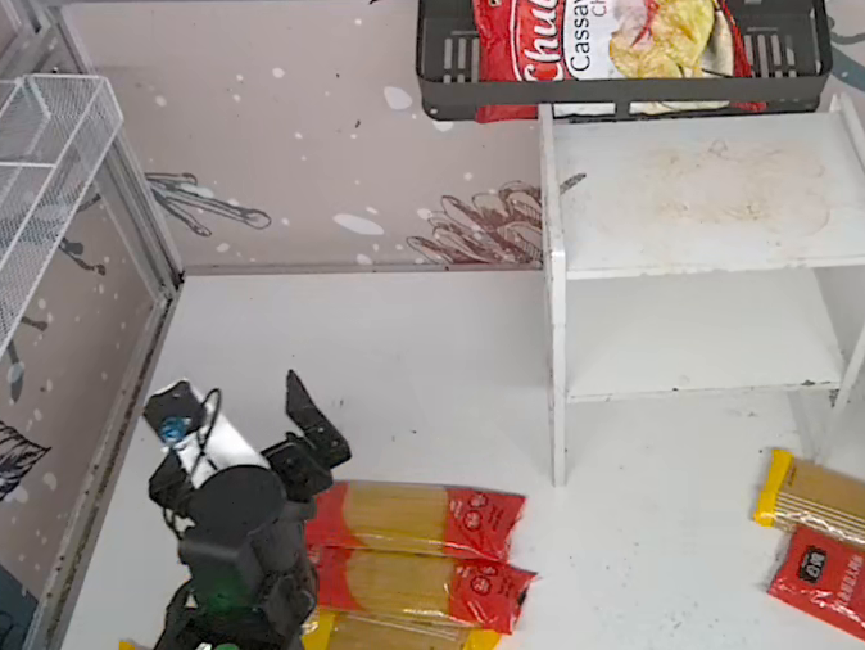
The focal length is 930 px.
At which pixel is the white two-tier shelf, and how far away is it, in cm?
(742, 258), 78.2 cm
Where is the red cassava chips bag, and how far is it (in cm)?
(551, 3), 88.1 cm
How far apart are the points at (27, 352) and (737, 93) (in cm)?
78.1
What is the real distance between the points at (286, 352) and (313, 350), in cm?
3.4
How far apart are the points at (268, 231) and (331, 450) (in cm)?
59.2
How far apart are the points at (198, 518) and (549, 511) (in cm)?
48.2
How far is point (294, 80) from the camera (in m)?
1.07
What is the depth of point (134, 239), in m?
1.21
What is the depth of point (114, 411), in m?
1.16
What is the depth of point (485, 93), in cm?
92.0
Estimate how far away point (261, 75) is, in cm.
106.5
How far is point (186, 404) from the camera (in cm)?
64.0
